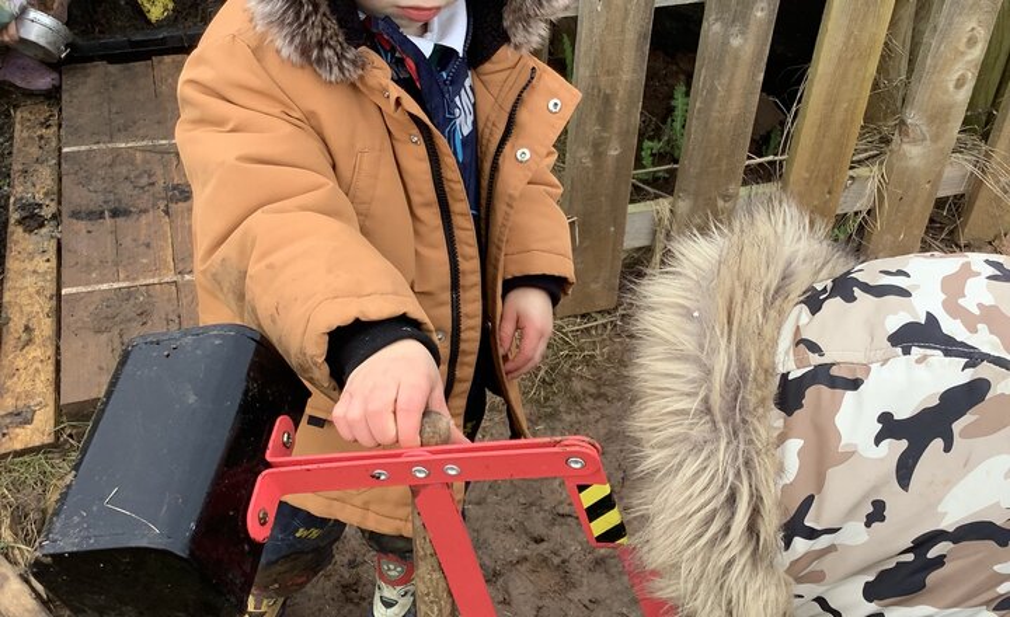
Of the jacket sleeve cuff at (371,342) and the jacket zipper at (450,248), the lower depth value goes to the jacket sleeve cuff.
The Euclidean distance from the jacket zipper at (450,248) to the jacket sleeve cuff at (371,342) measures 0.29 metres.
